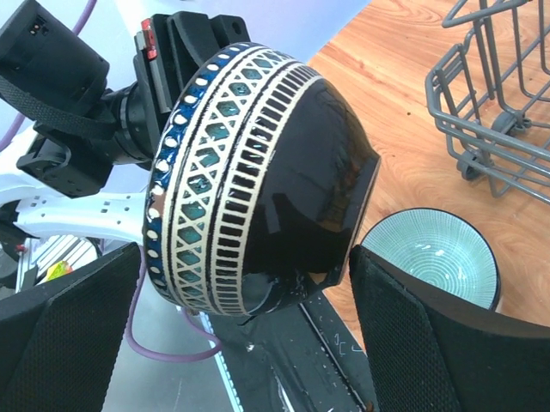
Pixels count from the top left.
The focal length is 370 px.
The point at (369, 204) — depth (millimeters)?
457 millimeters
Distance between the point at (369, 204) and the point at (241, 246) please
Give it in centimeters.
36.9 centimeters
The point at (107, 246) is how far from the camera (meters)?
0.737 meters
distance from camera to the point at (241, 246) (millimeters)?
110 millimeters
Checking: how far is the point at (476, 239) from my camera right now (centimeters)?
30.1 centimeters
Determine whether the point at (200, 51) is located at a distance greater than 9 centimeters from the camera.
yep
